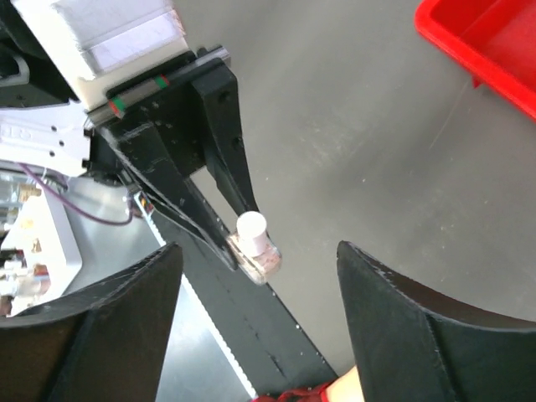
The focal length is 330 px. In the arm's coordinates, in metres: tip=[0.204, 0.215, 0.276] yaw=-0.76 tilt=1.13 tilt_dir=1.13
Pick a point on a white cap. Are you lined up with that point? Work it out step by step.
White cap: at (252, 225)
Spot straight below the gripper: (392, 252)
Offset right in the picture ≈ -0.017 m
Offset up in the picture ≈ 0.012 m
Picture right, in the arm's axes = (cos(yaw), sin(yaw)) = (cos(-0.76), sin(-0.76)) = (0.725, -0.689)
Picture up, in the arm's axes = (-sin(yaw), cos(yaw)) = (0.689, 0.725)
Move = offset right × picture right + offset up × picture up = -0.017 × (0.725, -0.689) + 0.012 × (0.689, 0.725) = (-0.004, 0.020) m
New position = tip + move = (0.204, 0.215) + (-0.004, 0.020) = (0.200, 0.235) m
Distance to move = √((-0.004)² + 0.020²) = 0.02040 m
Lined up (within 0.02 m)? 0.02040 ≥ 0.02, so no
